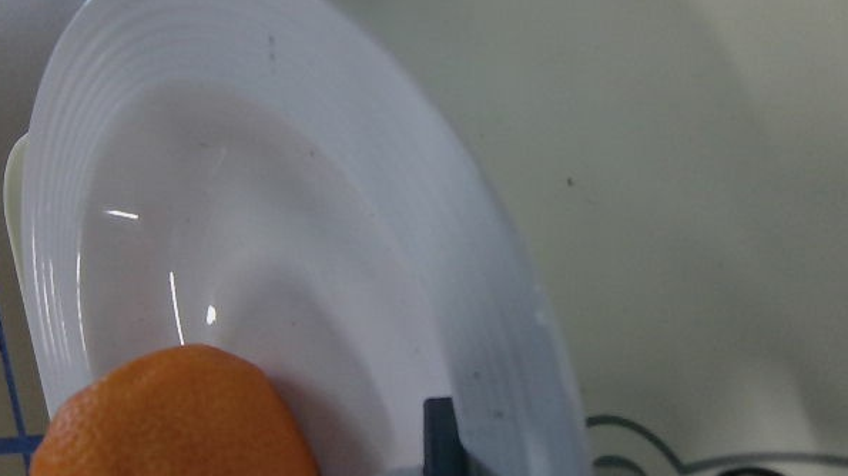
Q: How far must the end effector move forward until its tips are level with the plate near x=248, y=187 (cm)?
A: 3.0 cm along the approach axis.
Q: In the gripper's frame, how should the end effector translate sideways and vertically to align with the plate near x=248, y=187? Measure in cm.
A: The gripper should go 5.9 cm left and 5.9 cm up.
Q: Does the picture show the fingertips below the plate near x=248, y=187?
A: Yes.
